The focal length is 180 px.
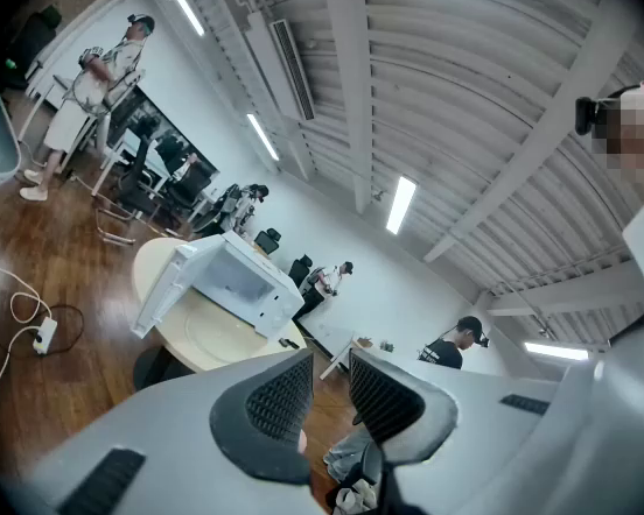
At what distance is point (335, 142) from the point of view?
280.2 centimetres

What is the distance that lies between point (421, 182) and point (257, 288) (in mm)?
2464

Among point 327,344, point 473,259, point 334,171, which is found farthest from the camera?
point 334,171

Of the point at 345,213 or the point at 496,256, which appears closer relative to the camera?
the point at 496,256

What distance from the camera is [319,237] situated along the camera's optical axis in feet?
12.591

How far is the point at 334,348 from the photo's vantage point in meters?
3.120

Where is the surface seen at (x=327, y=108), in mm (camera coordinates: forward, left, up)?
(2232, -49, 2255)

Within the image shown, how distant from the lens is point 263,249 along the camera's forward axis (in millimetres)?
3523

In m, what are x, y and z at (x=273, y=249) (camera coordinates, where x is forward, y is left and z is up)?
(3.576, 0.994, 0.159)

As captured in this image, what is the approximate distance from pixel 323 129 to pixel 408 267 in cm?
300.9

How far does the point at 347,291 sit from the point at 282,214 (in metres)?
2.393

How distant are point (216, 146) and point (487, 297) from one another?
6.668m

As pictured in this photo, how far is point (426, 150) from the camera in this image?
5.633ft

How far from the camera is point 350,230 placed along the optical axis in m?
3.711

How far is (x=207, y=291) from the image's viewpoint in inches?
25.62

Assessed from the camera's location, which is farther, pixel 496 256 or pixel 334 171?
pixel 334 171

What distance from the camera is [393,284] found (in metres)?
3.199

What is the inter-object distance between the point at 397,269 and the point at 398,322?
1.013 metres

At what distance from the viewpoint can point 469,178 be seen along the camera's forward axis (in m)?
1.520

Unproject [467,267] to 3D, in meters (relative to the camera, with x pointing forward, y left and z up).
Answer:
(2.707, -2.715, -0.166)

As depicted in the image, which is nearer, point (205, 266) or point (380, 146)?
point (205, 266)

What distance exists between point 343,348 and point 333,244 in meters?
2.114

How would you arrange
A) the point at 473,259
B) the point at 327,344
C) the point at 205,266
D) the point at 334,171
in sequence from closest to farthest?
the point at 205,266 < the point at 473,259 < the point at 327,344 < the point at 334,171
